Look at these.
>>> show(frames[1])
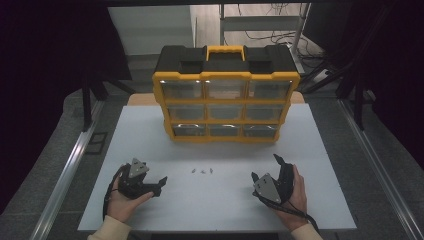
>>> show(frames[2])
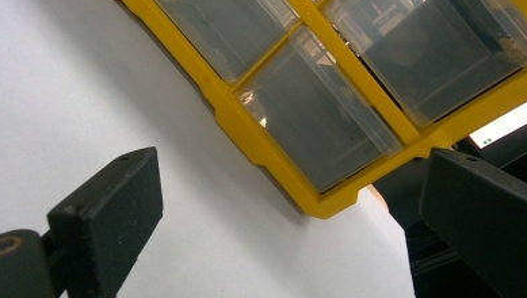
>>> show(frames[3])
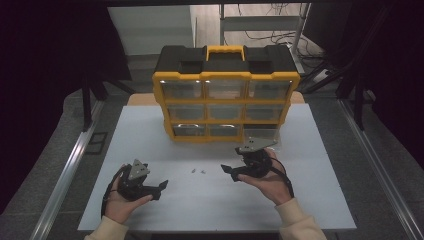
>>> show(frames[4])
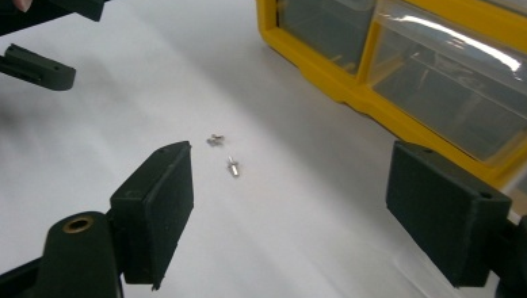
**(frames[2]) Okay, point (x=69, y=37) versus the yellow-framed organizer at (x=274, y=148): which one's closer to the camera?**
Of point (x=69, y=37) and the yellow-framed organizer at (x=274, y=148), the shallower in depth is point (x=69, y=37).

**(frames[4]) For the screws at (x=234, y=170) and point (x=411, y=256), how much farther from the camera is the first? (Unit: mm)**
Depth-wise, the screws at (x=234, y=170) exceeds point (x=411, y=256) by 43 millimetres.

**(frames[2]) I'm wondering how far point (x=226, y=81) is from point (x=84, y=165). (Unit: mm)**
From point (x=84, y=165) to point (x=226, y=81) it is 137 millimetres.

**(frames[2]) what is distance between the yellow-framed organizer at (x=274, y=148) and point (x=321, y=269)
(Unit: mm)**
The straight-line distance between the yellow-framed organizer at (x=274, y=148) and point (x=321, y=269) is 108 millimetres.

